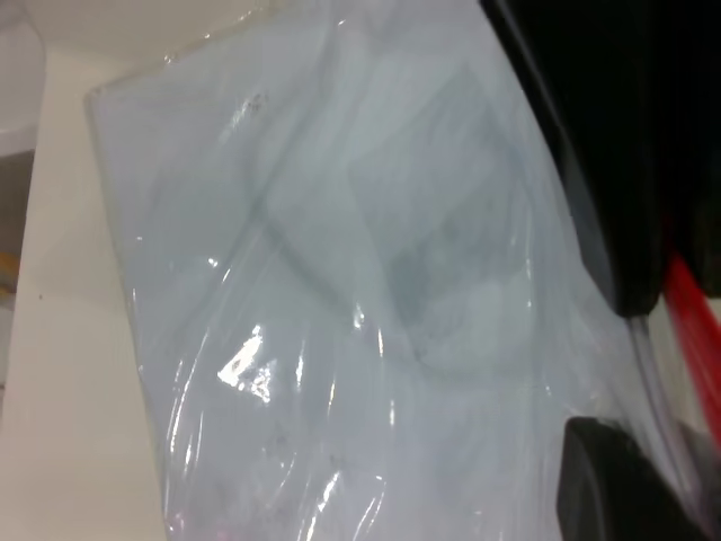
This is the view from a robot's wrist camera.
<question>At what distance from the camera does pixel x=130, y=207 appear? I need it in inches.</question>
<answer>12.7 in</answer>
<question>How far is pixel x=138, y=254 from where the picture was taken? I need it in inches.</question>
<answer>12.2 in</answer>
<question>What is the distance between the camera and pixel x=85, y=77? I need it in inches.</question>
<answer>14.3 in</answer>
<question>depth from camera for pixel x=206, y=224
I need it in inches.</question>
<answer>11.8 in</answer>
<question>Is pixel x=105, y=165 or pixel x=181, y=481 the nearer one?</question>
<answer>Pixel x=181, y=481</answer>
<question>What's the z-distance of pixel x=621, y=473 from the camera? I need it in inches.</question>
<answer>4.1 in</answer>
